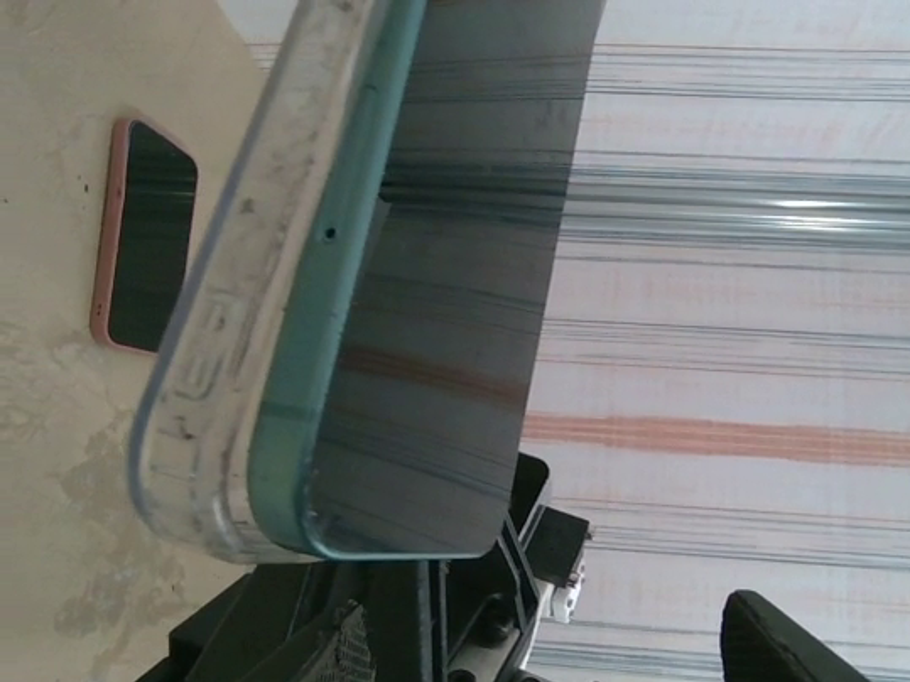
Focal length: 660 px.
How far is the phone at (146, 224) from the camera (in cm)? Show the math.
Actual span ≈ 14.9 cm
Edges: (131, 349), (158, 131)
Span in the image = √((158 - 131)² + (349 - 131)²) = 220 px
Depth = focal length · actual span / span in the image = 660 · 14.9 / 220 = 44.7 cm
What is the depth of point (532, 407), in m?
0.702
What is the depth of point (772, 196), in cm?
70.1
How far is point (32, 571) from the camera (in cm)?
37.3
